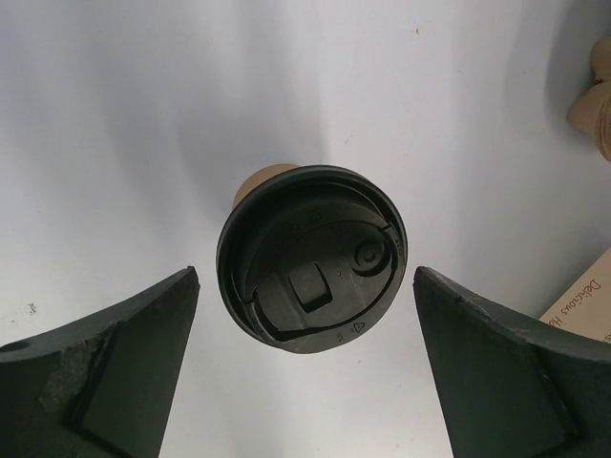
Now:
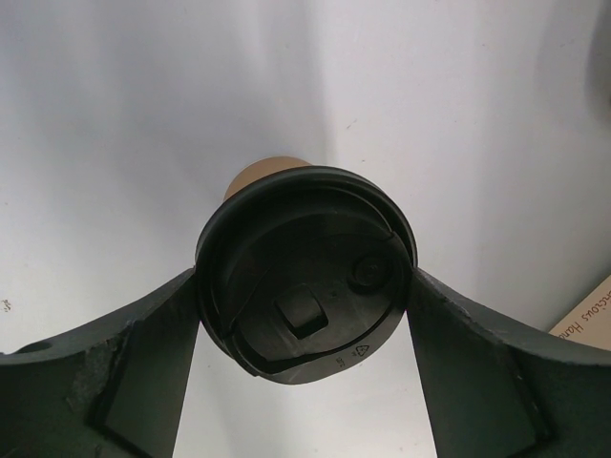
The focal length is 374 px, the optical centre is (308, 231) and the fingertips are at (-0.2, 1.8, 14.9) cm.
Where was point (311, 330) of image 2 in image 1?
[317, 305]
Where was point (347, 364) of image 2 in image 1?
[346, 339]
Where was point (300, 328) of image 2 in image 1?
[307, 304]
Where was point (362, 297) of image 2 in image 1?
[362, 278]
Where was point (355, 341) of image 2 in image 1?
[353, 318]
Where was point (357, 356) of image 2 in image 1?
[354, 332]
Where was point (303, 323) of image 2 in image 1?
[310, 300]
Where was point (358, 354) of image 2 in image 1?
[355, 330]
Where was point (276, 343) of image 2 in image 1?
[286, 314]
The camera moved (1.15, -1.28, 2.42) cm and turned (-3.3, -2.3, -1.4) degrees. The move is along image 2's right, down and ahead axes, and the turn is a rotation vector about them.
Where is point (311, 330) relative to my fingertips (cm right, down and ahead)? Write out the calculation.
Match in image 1: (317, 305)
Lens distortion: small
Without the rotation = (317, 305) rotated by (3.3, 2.3, 1.4) degrees = (330, 283)
Shift in y = 283 - 330 = -47 px
Pixels from centre = 283 - 231 = 52 px
Depth = (focal length · move down - pixels from centre · move ahead) / shift = (374 · (-1.28) - 52 · 2.42) / (-47) = (-478.72 - 125.84) / (-47) = -604.56 / (-47) = 12.9 cm
Right of the camera = (x - centre x) · depth / focal length = (311 - 308) · 12.9 / 374 = 0.1 cm
Down from the camera = (y - centre y) · depth / focal length = (330 - 231) · 12.9 / 374 = 3.4 cm
Offset = (right, down, depth) - fingertips = (0.1, 3.4, 12.9) - (-0.2, 1.8, 14.9) = (0.3, 1.6, -2.0) cm
Between the fingers? maybe
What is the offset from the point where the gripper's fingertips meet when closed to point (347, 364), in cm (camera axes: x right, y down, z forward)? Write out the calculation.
Match in image 1: (346, 339)
Lens distortion: small
Without the rotation = (346, 339) rotated by (3.3, 2.3, 1.4) degrees = (358, 318)
Shift in y = 318 - 364 = -46 px
Pixels from centre = 318 - 231 = 87 px
Depth = (focal length · move down - pixels from centre · move ahead) / shift = (374 · (-1.28) - 87 · 2.42) / (-46) = (-478.72 - 210.54) / (-46) = -689.26 / (-46) = 15.0 cm
Right of the camera = (x - centre x) · depth / focal length = (347 - 308) · 15.0 / 374 = 1.6 cm
Down from the camera = (y - centre y) · depth / focal length = (364 - 231) · 15.0 / 374 = 5.3 cm
Offset = (right, down, depth) - fingertips = (1.6, 5.3, 15.0) - (-0.2, 1.8, 14.9) = (1.8, 3.5, 0.1) cm
Between the fingers? no
